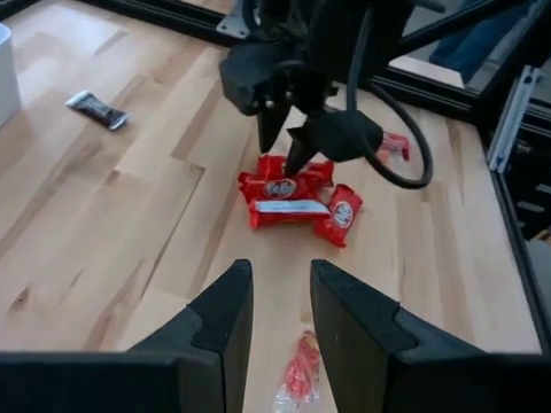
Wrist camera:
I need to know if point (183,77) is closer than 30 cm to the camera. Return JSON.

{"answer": false}

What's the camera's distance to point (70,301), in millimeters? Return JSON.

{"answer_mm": 278}

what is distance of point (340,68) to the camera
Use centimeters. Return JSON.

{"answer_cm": 26.3}

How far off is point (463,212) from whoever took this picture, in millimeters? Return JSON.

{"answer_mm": 466}

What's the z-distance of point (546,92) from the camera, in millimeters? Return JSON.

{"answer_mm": 3132}

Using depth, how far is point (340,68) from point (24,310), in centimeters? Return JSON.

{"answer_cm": 29.2}

